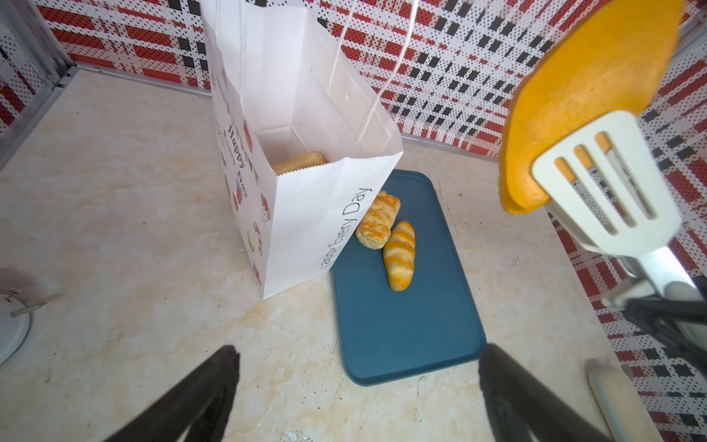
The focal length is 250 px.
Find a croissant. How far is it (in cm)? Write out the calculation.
Position in the image: (398, 251)
Edge pixels: (398, 291), (400, 222)
Size in pixels = √((400 - 398)² + (291 - 222)²) = 69 px
Actual size ≈ 12.2 cm
Depth = focal length × actual size / size in pixels = 250 × 12.2 / 69 = 44.2 cm
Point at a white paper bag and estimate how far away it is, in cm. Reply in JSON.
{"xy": [278, 60], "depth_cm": 30.3}
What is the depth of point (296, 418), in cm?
32.0
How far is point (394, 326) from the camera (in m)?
0.412
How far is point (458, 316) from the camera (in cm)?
45.7
